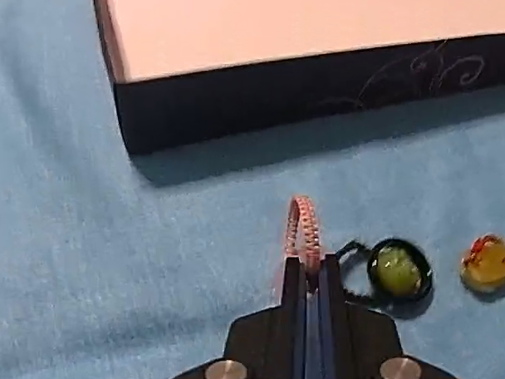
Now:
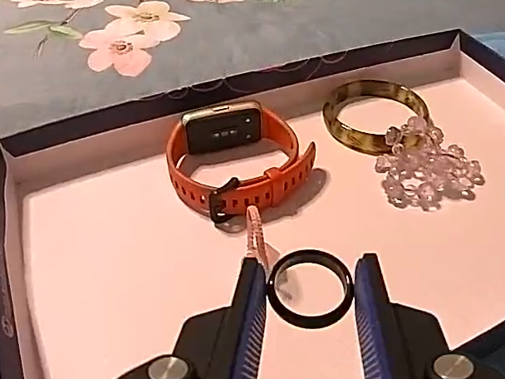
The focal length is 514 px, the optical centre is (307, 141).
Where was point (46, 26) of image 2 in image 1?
out of view
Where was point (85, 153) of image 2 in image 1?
out of view
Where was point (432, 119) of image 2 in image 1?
out of view
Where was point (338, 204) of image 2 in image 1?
out of view
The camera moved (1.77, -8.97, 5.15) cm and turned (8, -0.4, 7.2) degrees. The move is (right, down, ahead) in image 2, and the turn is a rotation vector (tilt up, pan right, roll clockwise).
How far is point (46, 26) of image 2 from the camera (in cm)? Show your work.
Same point in image 1: out of view, so can't triangulate
Depth by eye ~ 48.2 cm
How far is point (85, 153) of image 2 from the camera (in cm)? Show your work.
Same point in image 1: out of view, so can't triangulate
Depth by eye ~ 25.2 cm
